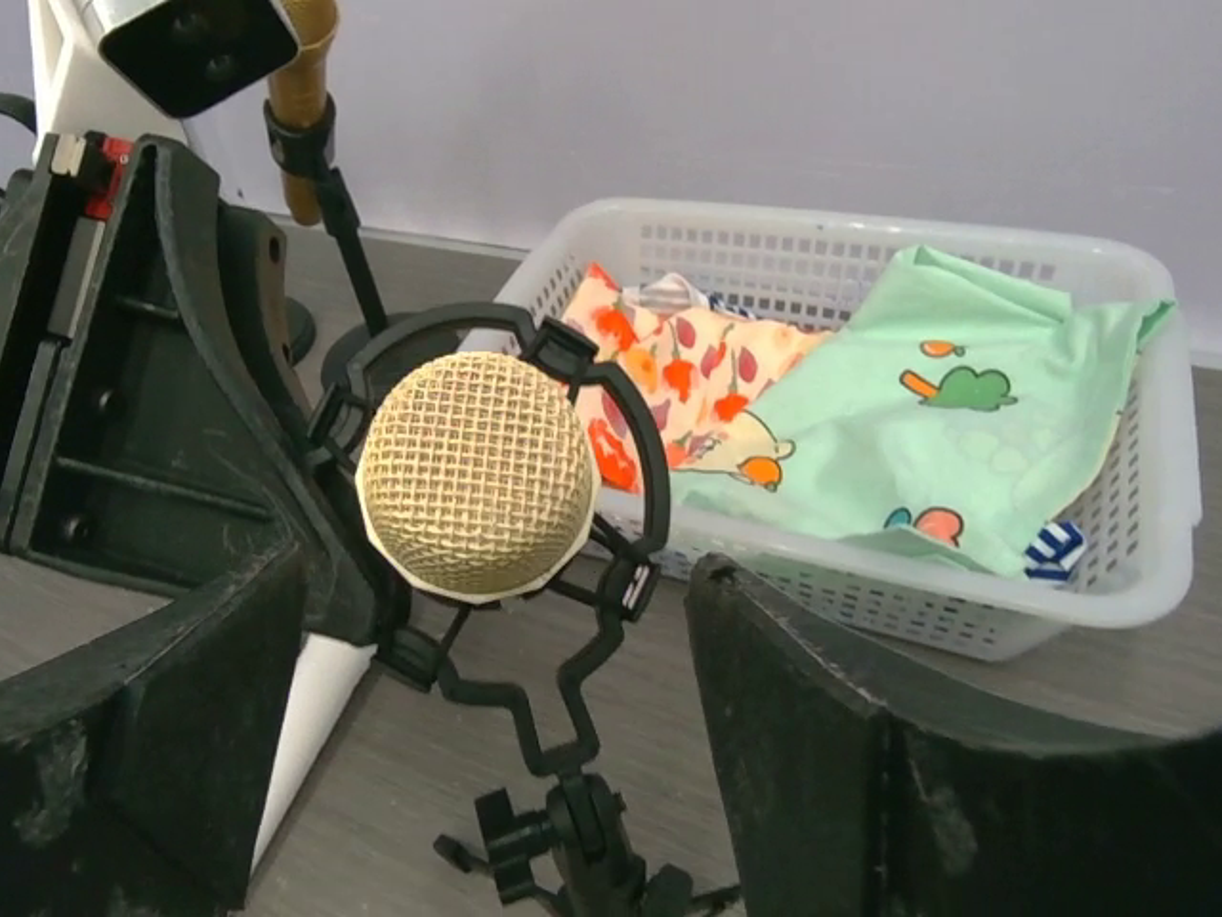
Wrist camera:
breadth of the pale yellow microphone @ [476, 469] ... 4.4cm
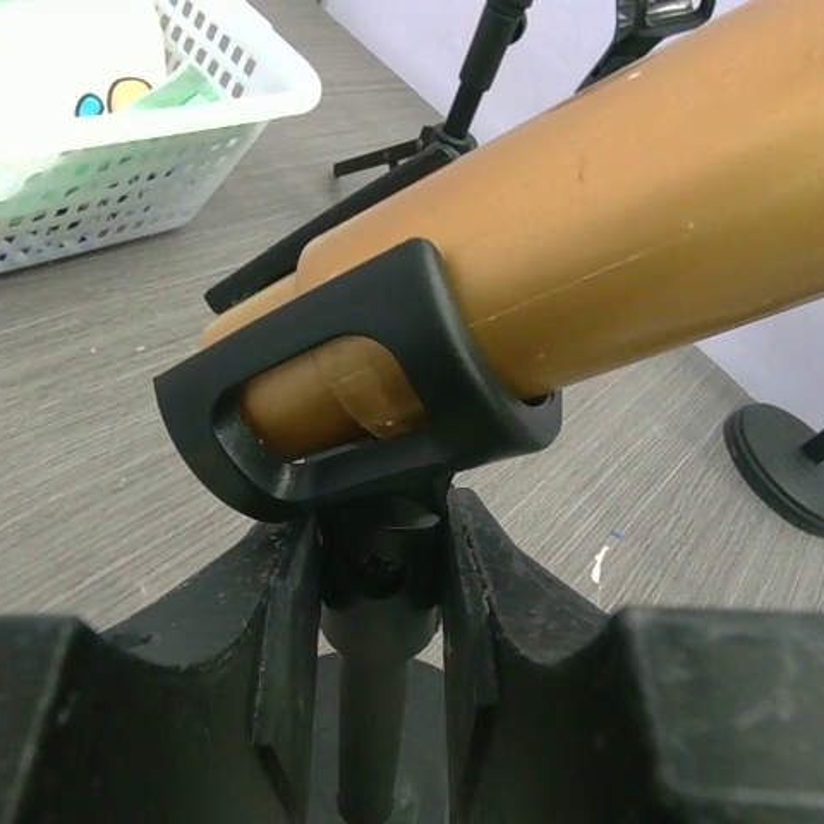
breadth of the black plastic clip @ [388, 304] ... 2.7cm
